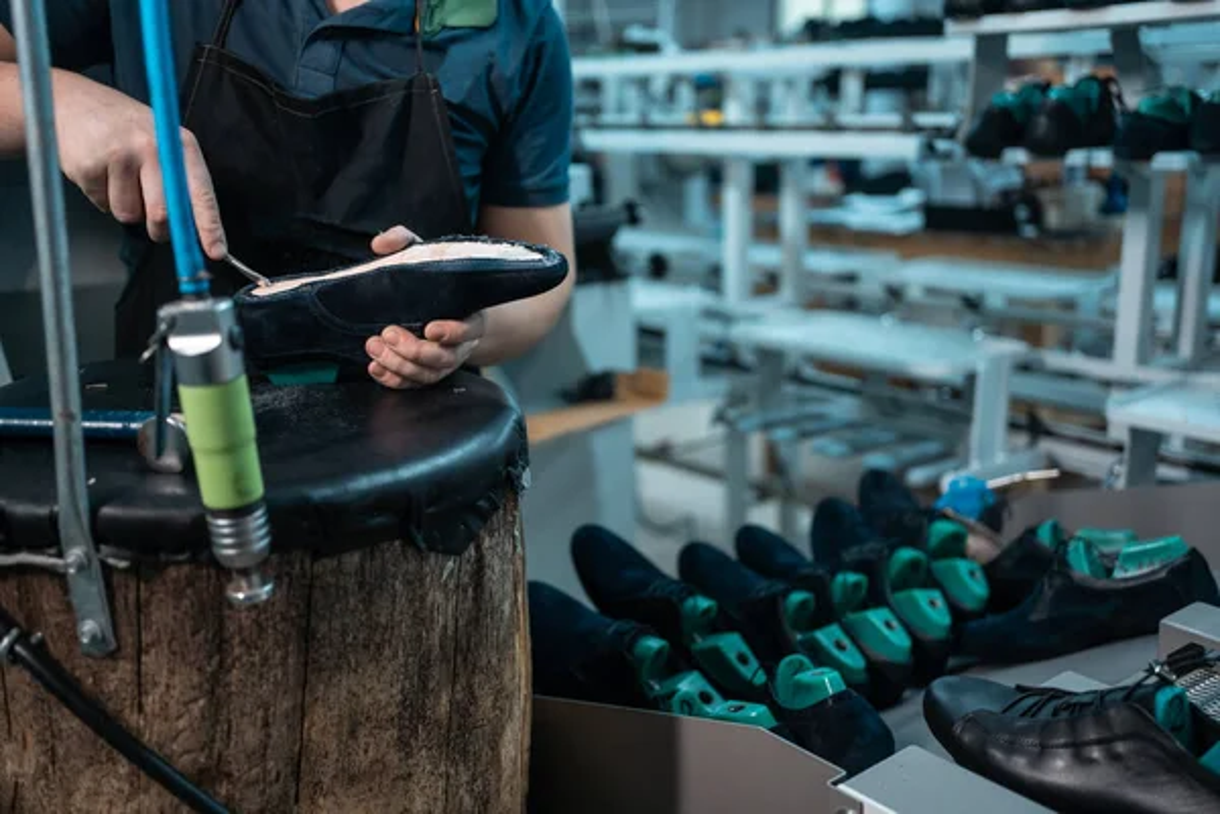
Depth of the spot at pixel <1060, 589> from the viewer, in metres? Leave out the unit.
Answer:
1.89
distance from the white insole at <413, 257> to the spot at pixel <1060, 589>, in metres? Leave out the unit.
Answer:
0.81
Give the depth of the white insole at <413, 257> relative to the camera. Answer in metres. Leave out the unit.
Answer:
1.53
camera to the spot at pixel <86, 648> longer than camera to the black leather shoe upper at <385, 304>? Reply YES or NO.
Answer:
NO
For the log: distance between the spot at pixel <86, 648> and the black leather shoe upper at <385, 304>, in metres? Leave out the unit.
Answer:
0.38
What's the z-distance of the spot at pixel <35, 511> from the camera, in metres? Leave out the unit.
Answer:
1.28
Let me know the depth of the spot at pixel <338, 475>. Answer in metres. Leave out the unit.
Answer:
1.34
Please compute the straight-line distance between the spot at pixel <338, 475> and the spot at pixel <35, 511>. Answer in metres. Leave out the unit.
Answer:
0.22
